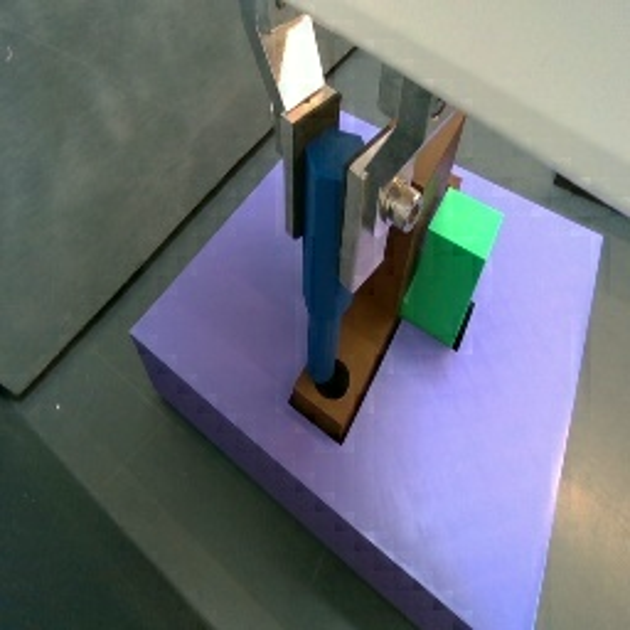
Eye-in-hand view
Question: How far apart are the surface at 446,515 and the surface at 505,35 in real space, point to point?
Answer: roughly 0.161 m

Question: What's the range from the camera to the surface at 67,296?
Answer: roughly 0.282 m

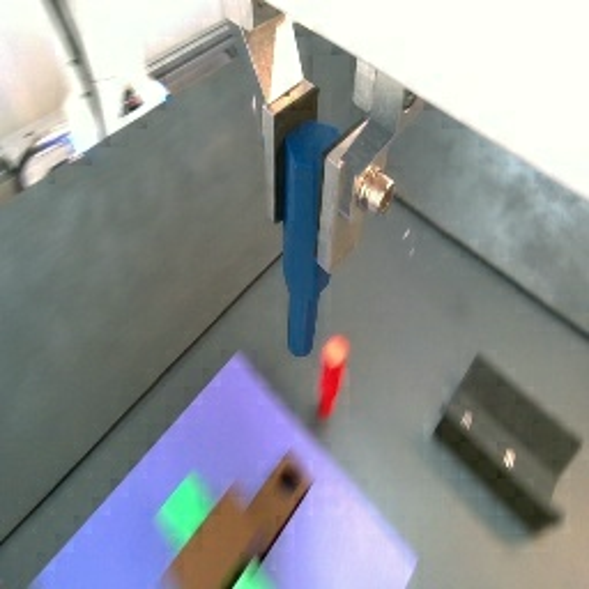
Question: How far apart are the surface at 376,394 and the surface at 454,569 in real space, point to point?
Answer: roughly 0.153 m

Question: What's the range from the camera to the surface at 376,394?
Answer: roughly 0.439 m

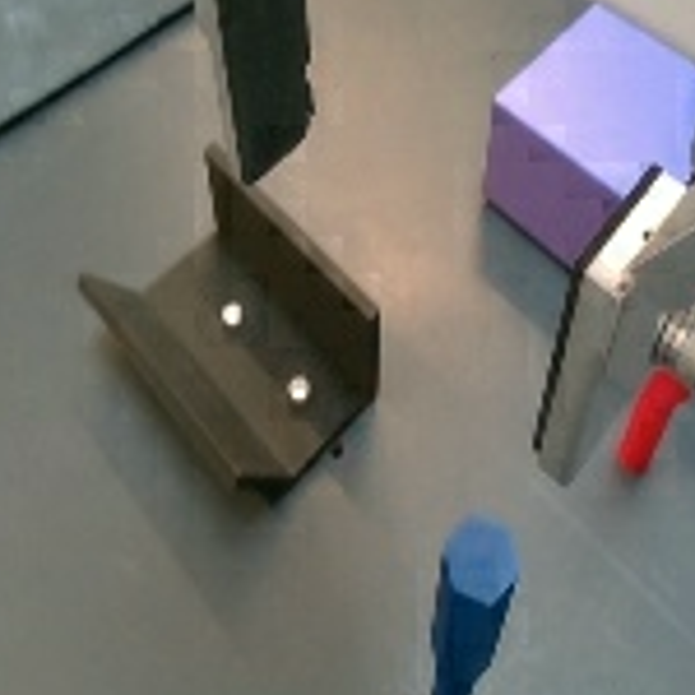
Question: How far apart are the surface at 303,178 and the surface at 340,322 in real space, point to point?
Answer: roughly 0.119 m

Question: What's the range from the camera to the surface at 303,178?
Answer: roughly 0.437 m

